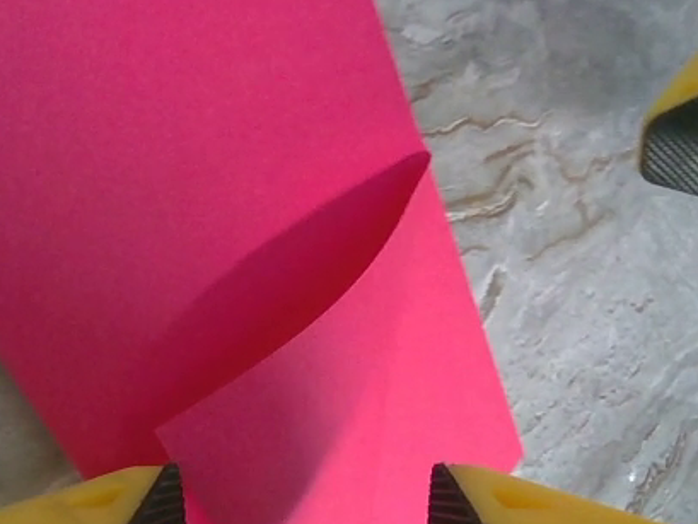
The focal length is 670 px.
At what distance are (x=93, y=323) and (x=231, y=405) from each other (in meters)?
0.026

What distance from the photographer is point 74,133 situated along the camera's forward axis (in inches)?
3.56

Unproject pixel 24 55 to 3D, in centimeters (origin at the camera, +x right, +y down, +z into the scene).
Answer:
(-4.3, -2.7, 8.5)

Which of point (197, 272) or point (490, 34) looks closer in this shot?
point (197, 272)

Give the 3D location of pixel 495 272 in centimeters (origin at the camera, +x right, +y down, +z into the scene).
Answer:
(3.6, 0.2, 16.8)

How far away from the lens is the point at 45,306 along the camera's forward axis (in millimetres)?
90

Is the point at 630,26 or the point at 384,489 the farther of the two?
the point at 630,26

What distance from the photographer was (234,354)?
11.3 centimetres

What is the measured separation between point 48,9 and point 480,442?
13.2 cm

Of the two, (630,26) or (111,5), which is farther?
(630,26)

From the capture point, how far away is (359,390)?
0.424ft

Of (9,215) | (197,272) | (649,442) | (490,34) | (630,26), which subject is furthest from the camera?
(649,442)

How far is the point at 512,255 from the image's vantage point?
0.567 ft

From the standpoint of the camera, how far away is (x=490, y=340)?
0.169m

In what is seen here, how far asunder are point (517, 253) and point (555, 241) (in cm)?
1.8

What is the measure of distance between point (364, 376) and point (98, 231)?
59 millimetres

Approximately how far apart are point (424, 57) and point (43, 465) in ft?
0.351

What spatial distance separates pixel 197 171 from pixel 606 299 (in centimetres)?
15.0

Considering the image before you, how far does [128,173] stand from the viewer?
0.097 meters

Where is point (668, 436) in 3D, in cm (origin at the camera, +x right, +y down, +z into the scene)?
(11.6, 6.3, 25.3)

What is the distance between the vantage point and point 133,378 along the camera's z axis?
100 mm

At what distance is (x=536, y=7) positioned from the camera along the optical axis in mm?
172

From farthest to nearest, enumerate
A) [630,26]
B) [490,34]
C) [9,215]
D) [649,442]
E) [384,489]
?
[649,442] → [630,26] → [490,34] → [384,489] → [9,215]
